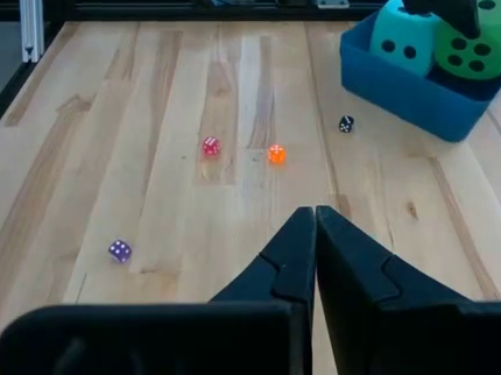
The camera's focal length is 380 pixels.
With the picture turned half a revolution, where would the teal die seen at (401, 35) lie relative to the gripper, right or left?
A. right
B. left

B.

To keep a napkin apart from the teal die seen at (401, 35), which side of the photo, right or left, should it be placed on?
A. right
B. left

B.

